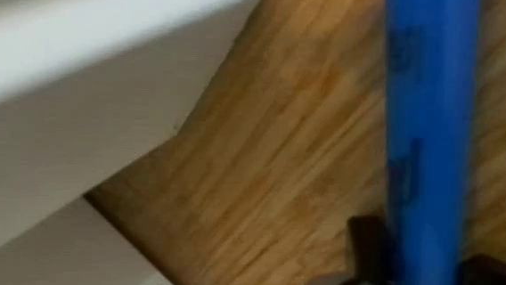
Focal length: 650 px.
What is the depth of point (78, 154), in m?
0.132
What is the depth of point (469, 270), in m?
0.149
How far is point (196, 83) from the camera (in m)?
0.163
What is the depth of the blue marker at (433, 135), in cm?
13.6
